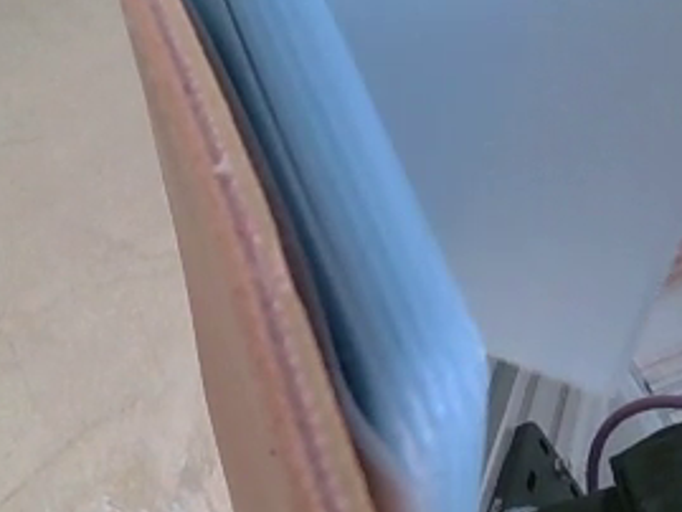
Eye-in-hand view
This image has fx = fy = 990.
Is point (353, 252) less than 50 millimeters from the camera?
no

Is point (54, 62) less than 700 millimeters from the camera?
yes

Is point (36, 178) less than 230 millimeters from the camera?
no

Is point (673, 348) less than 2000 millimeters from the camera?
yes

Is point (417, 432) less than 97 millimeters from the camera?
yes

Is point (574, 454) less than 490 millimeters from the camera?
no

